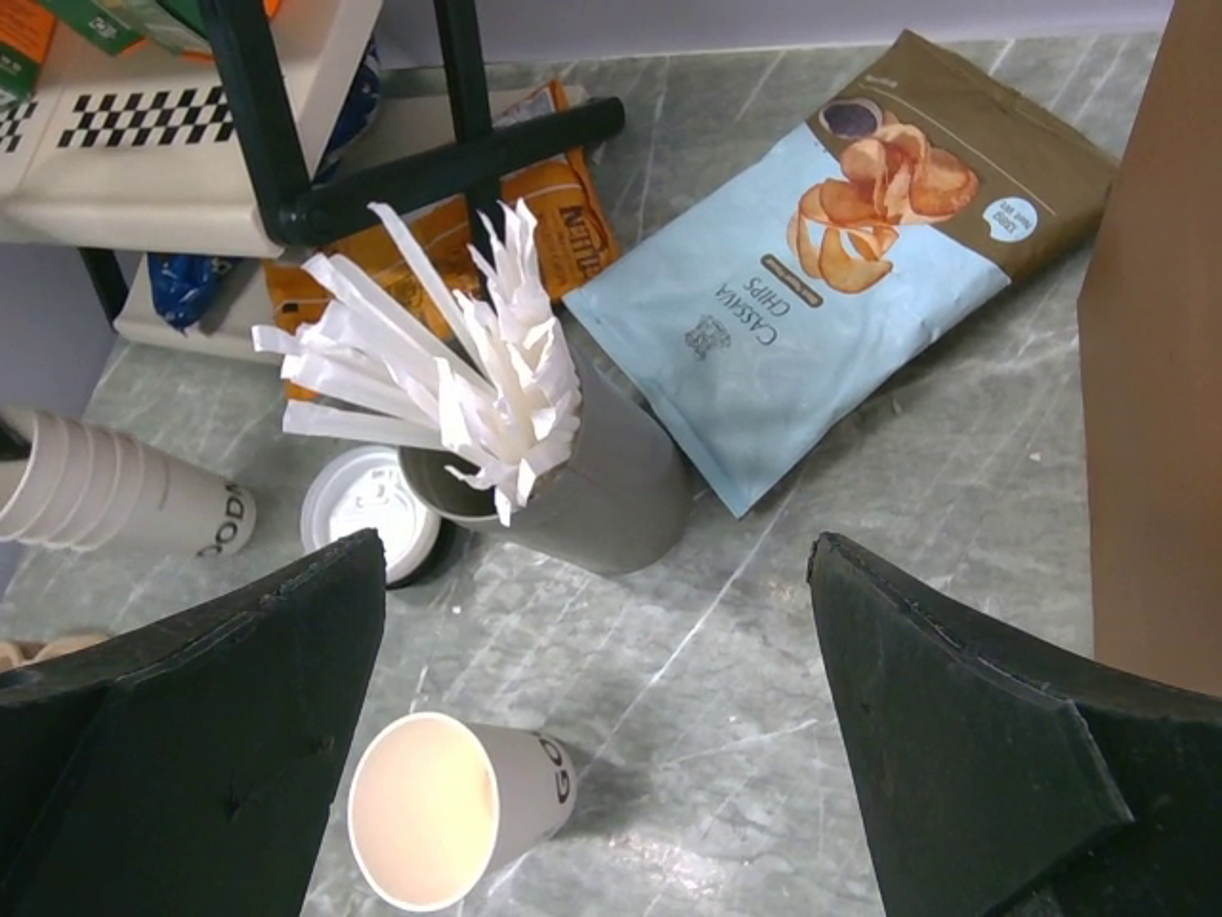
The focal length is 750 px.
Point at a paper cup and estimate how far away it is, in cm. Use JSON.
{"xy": [451, 797], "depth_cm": 41.3}
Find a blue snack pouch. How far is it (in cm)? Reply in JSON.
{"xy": [930, 186], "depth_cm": 42.2}
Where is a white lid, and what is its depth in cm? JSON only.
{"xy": [363, 491], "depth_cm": 51.3}
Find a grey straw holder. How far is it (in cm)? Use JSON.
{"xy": [604, 514], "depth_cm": 37.8}
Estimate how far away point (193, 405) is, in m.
0.686
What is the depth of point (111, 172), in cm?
41.0
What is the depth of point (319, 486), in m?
0.515
